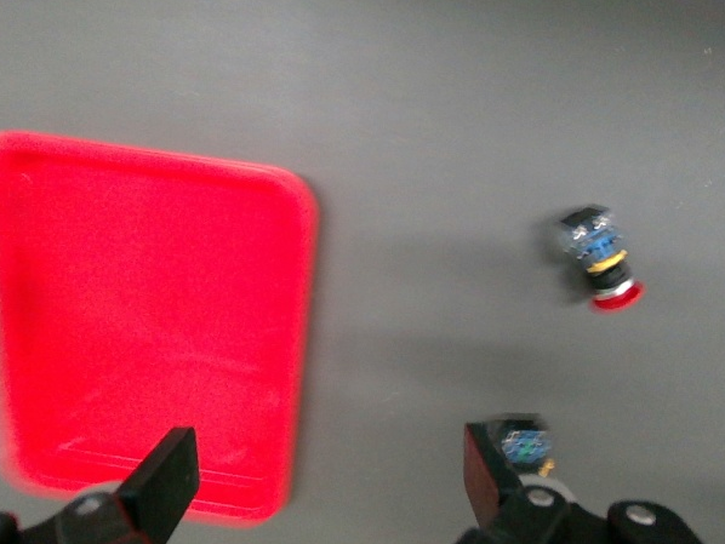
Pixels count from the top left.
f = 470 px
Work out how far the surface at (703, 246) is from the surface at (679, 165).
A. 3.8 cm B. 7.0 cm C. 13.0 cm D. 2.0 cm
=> B
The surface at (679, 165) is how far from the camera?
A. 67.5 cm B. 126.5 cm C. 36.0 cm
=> C
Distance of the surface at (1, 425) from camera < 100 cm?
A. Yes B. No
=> A
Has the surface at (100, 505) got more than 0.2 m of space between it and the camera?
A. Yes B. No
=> B
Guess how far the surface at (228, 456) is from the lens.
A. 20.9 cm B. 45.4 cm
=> B
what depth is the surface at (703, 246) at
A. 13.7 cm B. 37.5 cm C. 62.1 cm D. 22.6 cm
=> B
